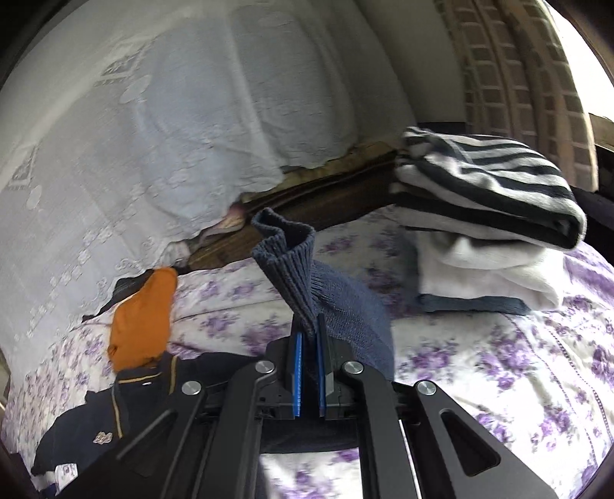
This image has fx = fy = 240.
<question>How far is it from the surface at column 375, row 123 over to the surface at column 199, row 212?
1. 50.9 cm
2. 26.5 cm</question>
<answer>1</answer>
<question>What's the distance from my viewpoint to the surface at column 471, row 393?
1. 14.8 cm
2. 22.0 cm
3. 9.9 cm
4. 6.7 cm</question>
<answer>1</answer>
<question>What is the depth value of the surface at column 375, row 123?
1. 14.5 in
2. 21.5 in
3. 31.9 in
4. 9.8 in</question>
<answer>2</answer>
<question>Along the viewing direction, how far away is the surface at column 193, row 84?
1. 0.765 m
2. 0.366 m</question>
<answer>2</answer>
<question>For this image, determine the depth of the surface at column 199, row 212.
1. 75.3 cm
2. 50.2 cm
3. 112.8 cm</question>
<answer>2</answer>
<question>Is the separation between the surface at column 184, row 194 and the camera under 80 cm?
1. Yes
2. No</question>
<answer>1</answer>
